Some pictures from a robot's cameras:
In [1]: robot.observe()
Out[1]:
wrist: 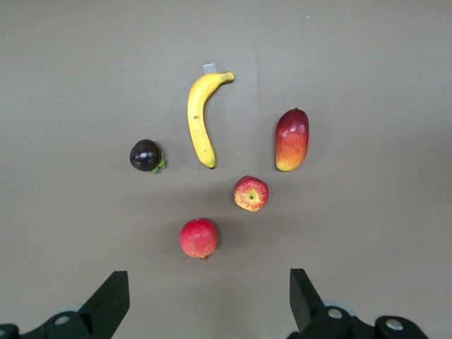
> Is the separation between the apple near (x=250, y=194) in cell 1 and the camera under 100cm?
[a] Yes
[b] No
a
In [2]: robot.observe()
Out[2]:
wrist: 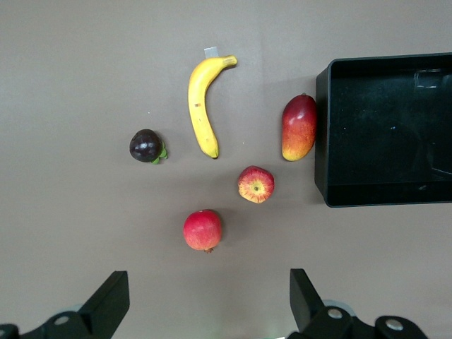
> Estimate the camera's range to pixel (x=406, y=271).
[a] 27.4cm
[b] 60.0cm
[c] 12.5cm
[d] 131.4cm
b
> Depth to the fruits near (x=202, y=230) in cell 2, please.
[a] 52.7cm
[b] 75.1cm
a
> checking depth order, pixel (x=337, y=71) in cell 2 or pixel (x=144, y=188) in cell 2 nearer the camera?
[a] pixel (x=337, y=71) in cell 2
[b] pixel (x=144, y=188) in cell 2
a
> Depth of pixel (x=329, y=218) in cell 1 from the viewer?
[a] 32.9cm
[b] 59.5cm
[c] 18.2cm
b
